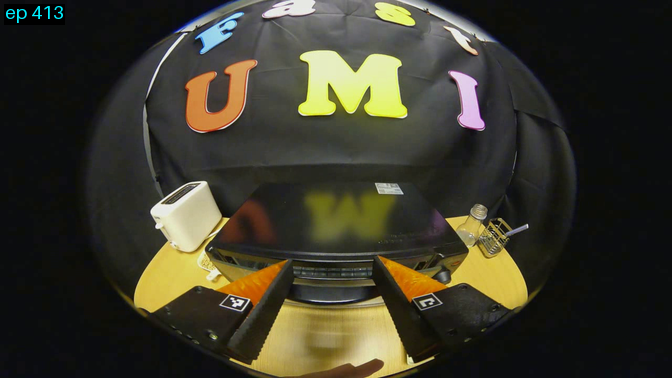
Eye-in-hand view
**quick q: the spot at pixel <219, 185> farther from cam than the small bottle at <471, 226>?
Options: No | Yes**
Yes

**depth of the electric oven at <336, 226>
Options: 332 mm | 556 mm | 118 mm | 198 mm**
198 mm

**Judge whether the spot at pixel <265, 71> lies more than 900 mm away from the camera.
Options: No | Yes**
No

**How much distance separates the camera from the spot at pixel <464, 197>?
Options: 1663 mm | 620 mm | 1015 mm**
620 mm

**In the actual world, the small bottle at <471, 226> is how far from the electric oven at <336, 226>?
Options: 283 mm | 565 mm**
283 mm

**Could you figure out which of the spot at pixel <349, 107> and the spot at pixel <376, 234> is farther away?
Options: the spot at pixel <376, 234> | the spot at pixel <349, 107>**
the spot at pixel <349, 107>

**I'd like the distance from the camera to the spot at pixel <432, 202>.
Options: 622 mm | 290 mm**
622 mm

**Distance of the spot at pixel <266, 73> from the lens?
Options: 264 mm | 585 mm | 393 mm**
393 mm

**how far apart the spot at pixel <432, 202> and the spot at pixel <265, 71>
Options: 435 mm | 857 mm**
857 mm

